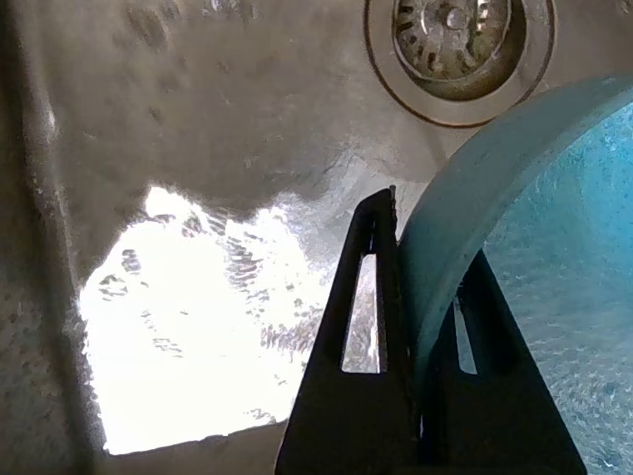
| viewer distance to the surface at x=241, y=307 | 29.1 centimetres. |
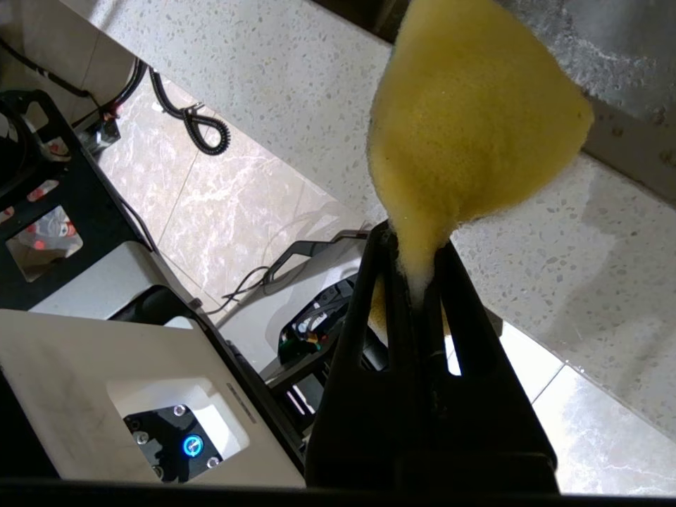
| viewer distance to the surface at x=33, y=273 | 44.5 centimetres. |
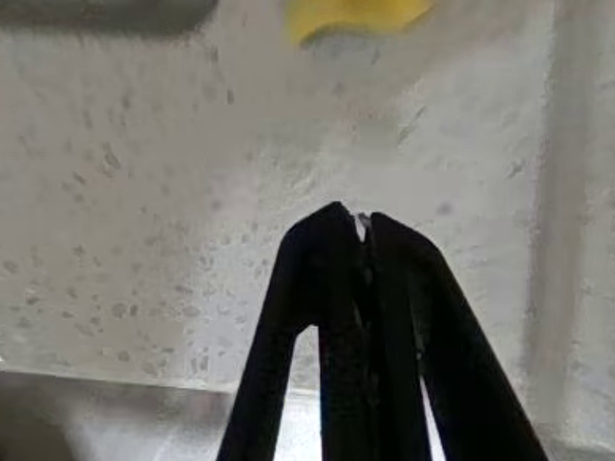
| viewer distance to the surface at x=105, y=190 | 30.7 centimetres. |
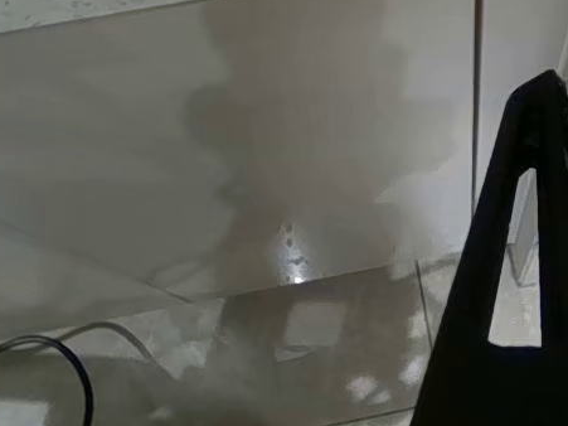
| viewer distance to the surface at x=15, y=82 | 39.8 centimetres. |
